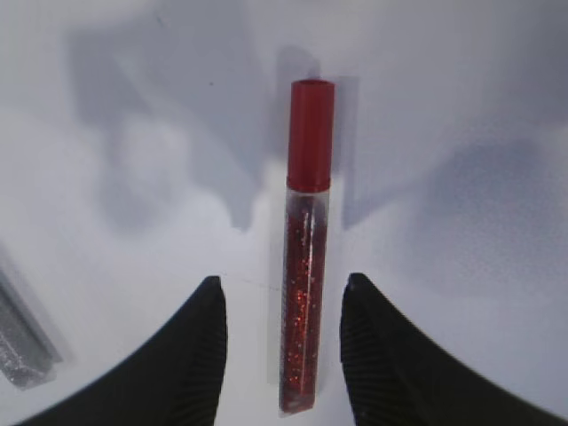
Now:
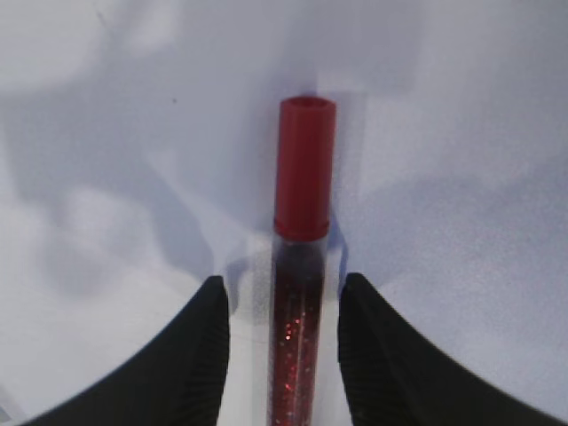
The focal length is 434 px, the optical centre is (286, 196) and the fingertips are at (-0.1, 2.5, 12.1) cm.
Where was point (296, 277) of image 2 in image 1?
[305, 224]
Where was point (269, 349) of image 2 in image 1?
[282, 289]
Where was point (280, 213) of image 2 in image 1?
[292, 170]
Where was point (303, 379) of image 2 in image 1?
[311, 314]
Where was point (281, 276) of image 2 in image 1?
[292, 222]
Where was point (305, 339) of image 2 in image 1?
[313, 279]
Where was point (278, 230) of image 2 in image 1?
[289, 184]
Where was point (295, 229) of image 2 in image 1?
[304, 183]
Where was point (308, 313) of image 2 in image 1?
[315, 256]
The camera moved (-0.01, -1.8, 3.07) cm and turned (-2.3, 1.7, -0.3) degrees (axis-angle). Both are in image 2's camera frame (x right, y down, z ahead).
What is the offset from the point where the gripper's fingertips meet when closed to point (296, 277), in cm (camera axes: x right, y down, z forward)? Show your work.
In image 1: (305, 224)
Lens distortion: small
With the camera's turn undone = (305, 224) rotated by (2.3, -1.7, 0.3) degrees = (292, 207)
Parallax in y = 207 - 277 = -70 px
Pixels from centre = 207 - 196 = 11 px
Depth = (focal length * move down - pixels from centre * move ahead) / parallax = (434 * (-1.8) - 11 * 3.07) / (-70) = (-781.2 - 33.77) / (-70) = -814.97 / (-70) = 11.6 cm
Right of the camera = (x - centre x) * depth / focal length = (296 - 286) * 11.6 / 434 = 0.3 cm
Down from the camera = (y - centre y) * depth / focal length = (277 - 196) * 11.6 / 434 = 2.2 cm
Offset = (right, down, depth) - fingertips = (0.3, 2.2, 11.6) - (-0.1, 2.5, 12.1) = (0.4, -0.3, -0.5) cm
Between the fingers? yes
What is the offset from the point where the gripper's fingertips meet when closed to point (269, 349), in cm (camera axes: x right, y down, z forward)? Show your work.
In image 1: (282, 289)
Lens distortion: small
With the camera's turn undone = (282, 289) rotated by (2.3, -1.7, 0.3) degrees = (269, 271)
Parallax in y = 271 - 349 = -78 px
Pixels from centre = 271 - 196 = 75 px
Depth = (focal length * move down - pixels from centre * move ahead) / parallax = (434 * (-1.8) - 75 * 3.07) / (-78) = (-781.2 - 230.25) / (-78) = -1011.45 / (-78) = 13.0 cm
Right of the camera = (x - centre x) * depth / focal length = (269 - 286) * 13.0 / 434 = -0.5 cm
Down from the camera = (y - centre y) * depth / focal length = (349 - 196) * 13.0 / 434 = 4.6 cm
Offset = (right, down, depth) - fingertips = (-0.5, 4.6, 13.0) - (-0.1, 2.5, 12.1) = (-0.4, 2.1, 0.9) cm
Between the fingers? no
